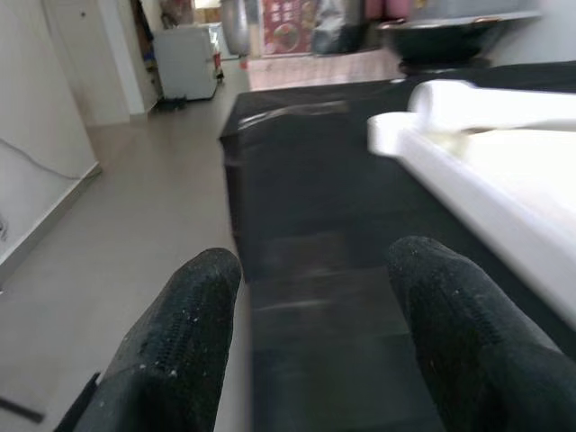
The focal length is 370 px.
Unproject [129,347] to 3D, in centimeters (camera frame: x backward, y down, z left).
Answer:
(-6.3, 2.3, 2.9)

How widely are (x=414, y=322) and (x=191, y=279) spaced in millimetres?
53

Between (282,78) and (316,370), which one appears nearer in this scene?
(316,370)

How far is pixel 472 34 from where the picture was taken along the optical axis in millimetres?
969

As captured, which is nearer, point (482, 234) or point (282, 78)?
point (482, 234)

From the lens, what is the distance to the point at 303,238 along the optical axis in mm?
295

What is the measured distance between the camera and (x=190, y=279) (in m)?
0.081

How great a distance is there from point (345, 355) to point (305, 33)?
128.7cm

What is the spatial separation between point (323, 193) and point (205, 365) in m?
0.295

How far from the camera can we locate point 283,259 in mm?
274

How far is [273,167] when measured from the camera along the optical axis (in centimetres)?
42.3

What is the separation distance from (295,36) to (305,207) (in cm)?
111.7

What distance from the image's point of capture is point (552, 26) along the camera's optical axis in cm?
94.2

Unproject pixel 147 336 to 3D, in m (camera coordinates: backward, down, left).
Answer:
(-0.065, 0.021, 0.026)

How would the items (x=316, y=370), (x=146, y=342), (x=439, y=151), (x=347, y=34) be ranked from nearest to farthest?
(x=146, y=342) → (x=316, y=370) → (x=439, y=151) → (x=347, y=34)

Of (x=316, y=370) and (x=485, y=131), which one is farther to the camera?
(x=485, y=131)

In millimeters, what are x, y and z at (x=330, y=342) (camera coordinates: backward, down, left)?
(-203, 69, -20)

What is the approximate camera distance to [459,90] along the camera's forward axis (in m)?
0.361

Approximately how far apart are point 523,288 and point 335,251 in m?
0.123

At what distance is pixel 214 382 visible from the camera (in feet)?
0.251

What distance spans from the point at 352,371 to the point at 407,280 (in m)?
0.113

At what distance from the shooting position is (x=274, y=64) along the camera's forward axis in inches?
49.78

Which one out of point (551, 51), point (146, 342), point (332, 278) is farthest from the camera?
point (551, 51)
